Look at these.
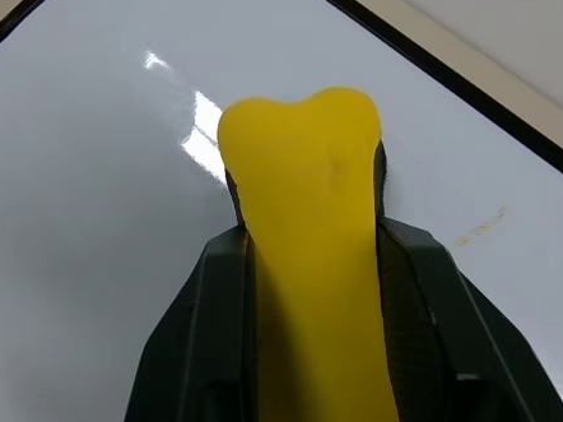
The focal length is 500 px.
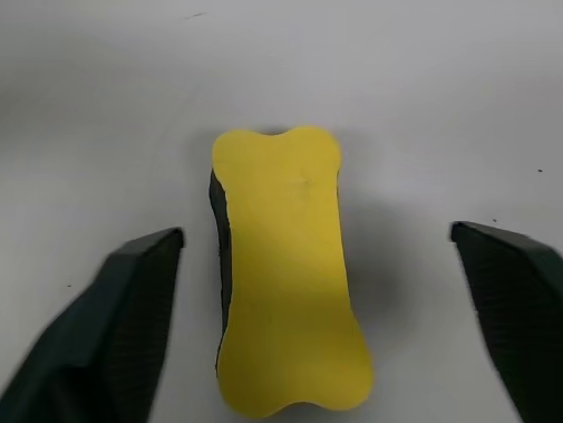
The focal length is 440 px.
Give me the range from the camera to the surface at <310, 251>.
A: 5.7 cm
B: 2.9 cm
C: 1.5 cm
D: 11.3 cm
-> D: 11.3 cm
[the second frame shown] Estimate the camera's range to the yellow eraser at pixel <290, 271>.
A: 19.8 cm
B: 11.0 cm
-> B: 11.0 cm
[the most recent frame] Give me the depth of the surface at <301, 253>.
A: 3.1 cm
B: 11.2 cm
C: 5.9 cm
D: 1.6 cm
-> B: 11.2 cm
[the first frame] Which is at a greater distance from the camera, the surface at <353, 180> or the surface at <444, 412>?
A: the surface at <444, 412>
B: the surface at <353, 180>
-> B: the surface at <353, 180>
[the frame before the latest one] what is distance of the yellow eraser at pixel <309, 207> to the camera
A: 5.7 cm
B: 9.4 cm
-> B: 9.4 cm
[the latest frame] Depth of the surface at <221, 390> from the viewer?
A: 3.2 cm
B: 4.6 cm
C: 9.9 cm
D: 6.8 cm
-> C: 9.9 cm
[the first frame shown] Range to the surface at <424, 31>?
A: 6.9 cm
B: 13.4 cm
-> B: 13.4 cm
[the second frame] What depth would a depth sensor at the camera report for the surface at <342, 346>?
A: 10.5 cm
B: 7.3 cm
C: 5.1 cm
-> A: 10.5 cm
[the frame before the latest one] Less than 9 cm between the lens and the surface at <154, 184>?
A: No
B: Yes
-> A: No
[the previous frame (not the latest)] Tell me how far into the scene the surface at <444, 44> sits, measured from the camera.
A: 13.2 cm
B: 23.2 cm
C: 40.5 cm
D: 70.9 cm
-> A: 13.2 cm
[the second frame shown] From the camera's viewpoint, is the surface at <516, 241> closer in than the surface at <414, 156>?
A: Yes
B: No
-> A: Yes
